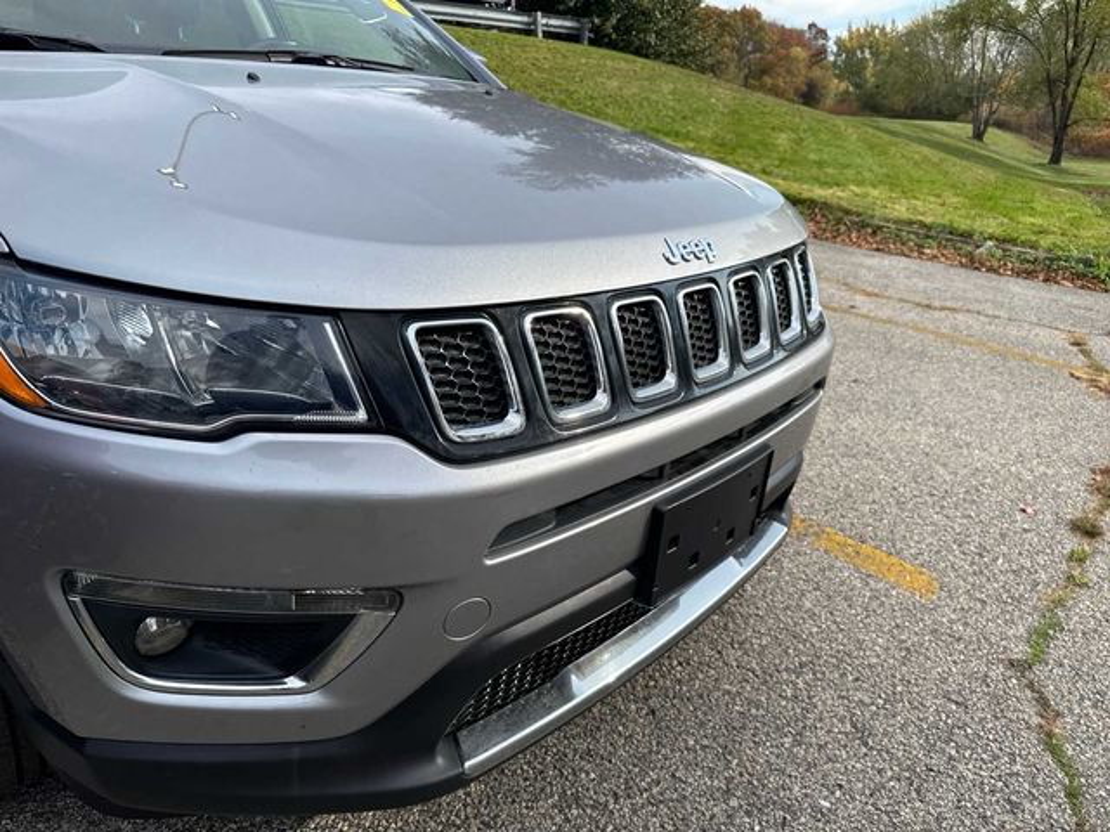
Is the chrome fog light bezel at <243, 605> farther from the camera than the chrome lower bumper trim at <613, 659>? Nope
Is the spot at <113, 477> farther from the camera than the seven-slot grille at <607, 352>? Nope
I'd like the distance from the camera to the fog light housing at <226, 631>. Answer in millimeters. 1261 mm or so.
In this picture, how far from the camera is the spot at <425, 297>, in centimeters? Somewhere near 124.8 cm.
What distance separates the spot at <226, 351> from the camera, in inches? Close to 48.2 in.
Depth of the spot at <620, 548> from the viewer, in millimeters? Around 1421 mm.
